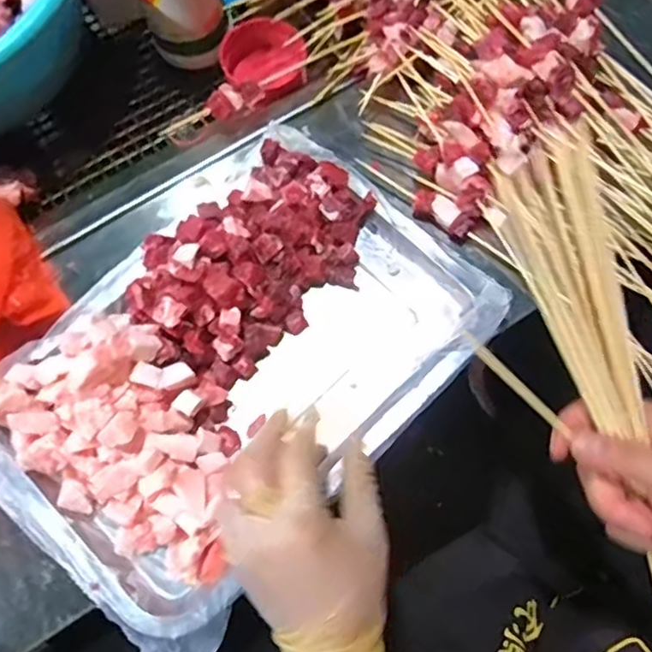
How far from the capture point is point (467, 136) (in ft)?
1.379

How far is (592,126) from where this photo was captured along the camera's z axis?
17.10 inches

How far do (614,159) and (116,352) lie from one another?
1.186 ft

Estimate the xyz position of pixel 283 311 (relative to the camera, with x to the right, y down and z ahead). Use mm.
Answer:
(-28, -9, 416)

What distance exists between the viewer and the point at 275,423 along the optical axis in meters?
0.350

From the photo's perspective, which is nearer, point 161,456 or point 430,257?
point 161,456

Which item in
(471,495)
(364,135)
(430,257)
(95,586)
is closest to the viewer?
(95,586)

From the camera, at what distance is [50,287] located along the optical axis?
45.3cm

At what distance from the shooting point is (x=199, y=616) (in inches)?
14.07

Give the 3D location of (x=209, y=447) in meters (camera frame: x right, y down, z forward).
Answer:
(-0.073, 0.077, 0.394)

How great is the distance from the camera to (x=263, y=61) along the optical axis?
517 mm

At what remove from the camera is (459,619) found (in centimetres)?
48.3

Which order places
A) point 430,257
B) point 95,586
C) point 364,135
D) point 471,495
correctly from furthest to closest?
1. point 471,495
2. point 364,135
3. point 430,257
4. point 95,586

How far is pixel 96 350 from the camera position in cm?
37.7

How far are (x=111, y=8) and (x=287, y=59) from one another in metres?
0.144

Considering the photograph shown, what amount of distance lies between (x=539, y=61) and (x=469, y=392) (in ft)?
1.748

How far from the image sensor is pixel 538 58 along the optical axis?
42.0 cm

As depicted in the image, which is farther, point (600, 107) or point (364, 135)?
point (364, 135)

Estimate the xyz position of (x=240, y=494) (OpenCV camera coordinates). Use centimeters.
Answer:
(-4.4, 8.7, 32.0)

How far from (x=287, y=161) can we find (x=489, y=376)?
51.3 centimetres

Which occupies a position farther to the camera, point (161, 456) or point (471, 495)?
point (471, 495)

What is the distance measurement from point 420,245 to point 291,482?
0.653 ft

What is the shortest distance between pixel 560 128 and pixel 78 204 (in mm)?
359
